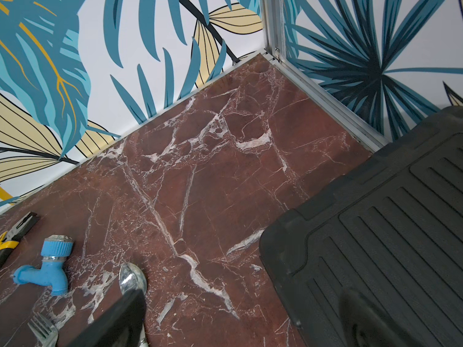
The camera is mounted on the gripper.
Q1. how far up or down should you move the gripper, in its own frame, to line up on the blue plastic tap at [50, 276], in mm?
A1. Down 176 mm.

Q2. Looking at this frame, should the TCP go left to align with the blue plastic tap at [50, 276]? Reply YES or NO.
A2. YES.

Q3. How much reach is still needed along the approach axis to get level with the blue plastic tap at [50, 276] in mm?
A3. About 157 mm.

